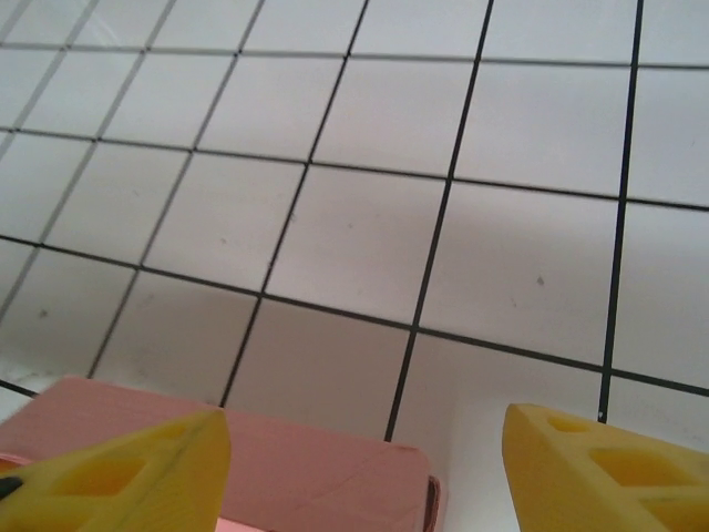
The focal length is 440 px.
Hey, is the paper box located at <78, 416> within 0.17 m of your fingertips right now? Answer: yes
